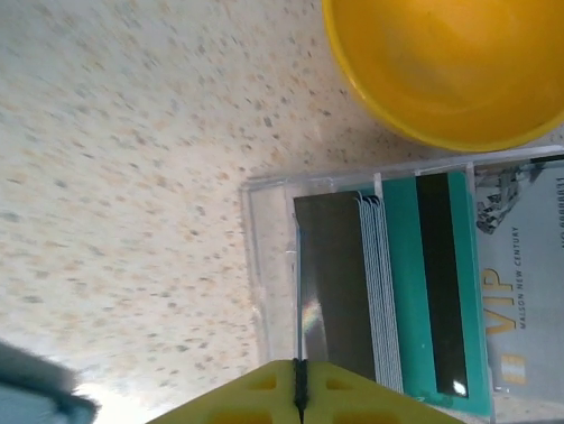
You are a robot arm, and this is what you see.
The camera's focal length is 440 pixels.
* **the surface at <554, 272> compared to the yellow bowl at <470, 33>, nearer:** The surface at <554, 272>.
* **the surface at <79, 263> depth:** 20.3 cm.
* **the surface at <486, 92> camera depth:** 19.7 cm.
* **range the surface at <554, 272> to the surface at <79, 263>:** 19.7 cm.
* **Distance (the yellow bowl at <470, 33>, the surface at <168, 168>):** 15.4 cm.
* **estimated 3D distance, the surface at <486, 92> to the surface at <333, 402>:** 17.5 cm.
